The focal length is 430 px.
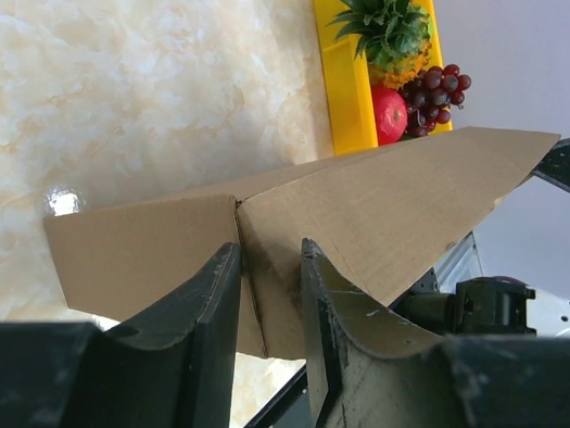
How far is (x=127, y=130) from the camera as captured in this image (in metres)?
0.316

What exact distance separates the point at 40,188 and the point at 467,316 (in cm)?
46.5

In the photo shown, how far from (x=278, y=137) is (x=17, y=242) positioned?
26.6 cm

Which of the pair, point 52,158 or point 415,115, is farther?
point 415,115

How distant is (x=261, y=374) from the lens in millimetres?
397

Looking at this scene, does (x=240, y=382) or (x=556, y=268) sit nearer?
(x=240, y=382)

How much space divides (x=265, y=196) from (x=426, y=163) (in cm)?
12.1

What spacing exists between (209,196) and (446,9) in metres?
0.720

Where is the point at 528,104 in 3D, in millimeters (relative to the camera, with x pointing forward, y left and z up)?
(691, -393, 177)

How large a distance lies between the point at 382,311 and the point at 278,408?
0.363 metres

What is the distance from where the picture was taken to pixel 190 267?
17.3 cm

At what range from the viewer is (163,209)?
17.5cm

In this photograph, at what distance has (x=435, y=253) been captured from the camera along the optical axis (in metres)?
0.194

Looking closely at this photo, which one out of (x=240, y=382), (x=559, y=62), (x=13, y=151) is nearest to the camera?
(x=13, y=151)

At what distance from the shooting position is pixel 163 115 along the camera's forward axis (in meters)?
0.341

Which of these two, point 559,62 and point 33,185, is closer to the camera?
point 33,185

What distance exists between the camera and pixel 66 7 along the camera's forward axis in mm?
287

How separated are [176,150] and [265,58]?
16.2 centimetres

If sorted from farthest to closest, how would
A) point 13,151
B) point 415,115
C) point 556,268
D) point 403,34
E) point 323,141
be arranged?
point 556,268
point 415,115
point 323,141
point 403,34
point 13,151

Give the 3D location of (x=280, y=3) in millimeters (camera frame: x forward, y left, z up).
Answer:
(468, 5, 237)

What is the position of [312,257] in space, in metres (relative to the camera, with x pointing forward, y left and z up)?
(0.124, -0.008, -0.013)

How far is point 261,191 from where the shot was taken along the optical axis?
156mm

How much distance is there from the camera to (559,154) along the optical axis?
0.296 meters
